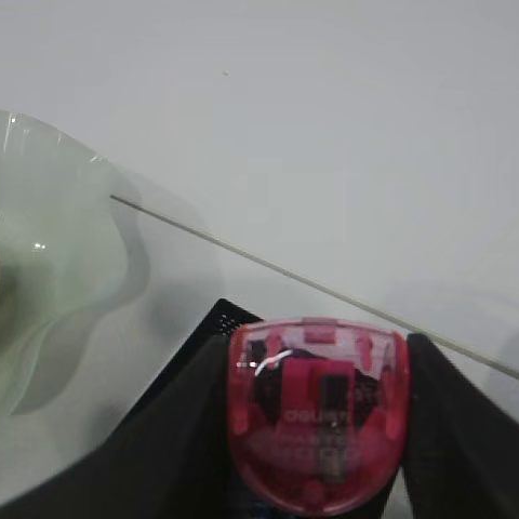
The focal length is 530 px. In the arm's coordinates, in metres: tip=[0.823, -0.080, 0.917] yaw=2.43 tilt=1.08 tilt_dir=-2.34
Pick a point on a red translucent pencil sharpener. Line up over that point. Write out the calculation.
Red translucent pencil sharpener: at (319, 429)
Spot straight below the gripper: (314, 350)
Offset right in the image ≈ 0.000 m
Offset up in the image ≈ -0.020 m
Image right, in the arm's axes = (cos(yaw), sin(yaw)) = (cos(2.43), sin(2.43)) = (-0.757, 0.653)
Image up, in the arm's axes = (-sin(yaw), cos(yaw)) = (-0.653, -0.757)
Move = offset right · image right + offset up · image up = 0.000 · (-0.757, 0.653) + (-0.020) · (-0.653, -0.757) = (0.013, 0.015) m
New position = tip + move = (0.823, -0.080) + (0.013, 0.015) = (0.836, -0.065) m
Length of the move = √(0.013² + 0.015²) = 0.01985 m
Lined up to begin with (within 0.02 m)? 0.01985 < 0.02, so yes
